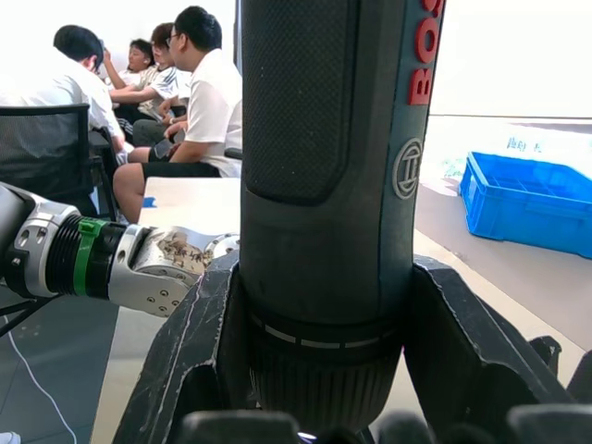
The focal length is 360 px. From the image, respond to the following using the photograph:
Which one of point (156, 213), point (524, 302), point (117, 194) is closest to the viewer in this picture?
point (524, 302)

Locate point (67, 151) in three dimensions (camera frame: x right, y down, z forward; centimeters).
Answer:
(-78.4, -23.5, 123.2)

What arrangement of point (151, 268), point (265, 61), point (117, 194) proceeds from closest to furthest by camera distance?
point (265, 61)
point (151, 268)
point (117, 194)

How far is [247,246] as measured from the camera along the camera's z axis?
2.93 inches

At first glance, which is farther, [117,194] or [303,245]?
[117,194]

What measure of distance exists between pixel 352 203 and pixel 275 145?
17mm

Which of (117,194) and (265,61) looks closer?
(265,61)

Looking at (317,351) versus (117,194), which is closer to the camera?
(317,351)

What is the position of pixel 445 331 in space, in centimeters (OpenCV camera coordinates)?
(2.7, 2.0, 6.5)

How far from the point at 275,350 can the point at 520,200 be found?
541mm

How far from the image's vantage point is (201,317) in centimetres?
6.5

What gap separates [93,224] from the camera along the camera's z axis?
10.31 inches

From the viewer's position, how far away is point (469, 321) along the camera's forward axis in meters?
0.062

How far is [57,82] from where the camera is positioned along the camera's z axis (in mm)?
1332

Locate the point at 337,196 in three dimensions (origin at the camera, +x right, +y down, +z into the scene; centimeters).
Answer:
(0.7, -0.4, 6.2)

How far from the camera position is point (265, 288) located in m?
0.073

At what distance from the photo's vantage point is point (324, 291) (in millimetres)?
68

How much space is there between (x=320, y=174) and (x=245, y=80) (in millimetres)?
23

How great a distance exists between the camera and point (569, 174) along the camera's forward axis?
0.705 meters

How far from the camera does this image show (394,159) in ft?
0.203

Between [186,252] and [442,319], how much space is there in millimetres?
226

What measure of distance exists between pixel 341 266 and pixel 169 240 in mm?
226
